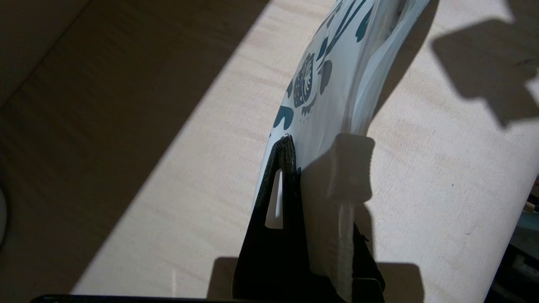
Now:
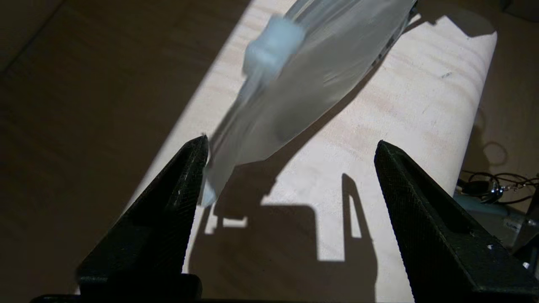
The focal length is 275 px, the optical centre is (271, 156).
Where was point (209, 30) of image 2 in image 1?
[238, 11]
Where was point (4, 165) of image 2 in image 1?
[39, 141]
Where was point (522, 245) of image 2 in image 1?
out of view
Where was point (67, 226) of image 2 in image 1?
[83, 204]
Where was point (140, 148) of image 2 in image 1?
[157, 132]
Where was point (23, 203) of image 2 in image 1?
[50, 178]
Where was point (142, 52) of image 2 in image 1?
[169, 35]
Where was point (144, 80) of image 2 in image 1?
[168, 63]
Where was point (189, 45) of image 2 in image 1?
[216, 27]
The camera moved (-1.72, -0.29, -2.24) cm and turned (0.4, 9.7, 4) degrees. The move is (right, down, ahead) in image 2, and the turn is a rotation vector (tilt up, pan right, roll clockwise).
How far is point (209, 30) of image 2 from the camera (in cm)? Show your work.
Same point in image 1: (238, 11)
Lens distortion: small
Corrected for the turn = (238, 11) rotated by (-0.4, -9.7, -4) degrees = (179, 12)
Parallax in x = 179 - 209 = -30 px
Pixels from centre = 179 - 271 = -92 px
Depth = (focal length * move right - pixels from centre * move ahead) / parallax = (275 * (-1.72) - (-92) * (-2.24)) / (-30) = (-473 - 206.08) / (-30) = -679.08 / (-30) = 22.6 cm
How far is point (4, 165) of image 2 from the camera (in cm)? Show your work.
Same point in image 1: (39, 141)
Lens distortion: small
Corrected for the turn = (39, 141) rotated by (-0.4, -9.7, -4) degrees = (-55, 161)
Parallax in x = -55 - 4 = -59 px
Pixels from centre = -55 - 271 = -326 px
Depth = (focal length * move right - pixels from centre * move ahead) / parallax = (275 * (-1.72) - (-326) * (-2.24)) / (-59) = (-473 - 730.24) / (-59) = -1203.24 / (-59) = 20.4 cm
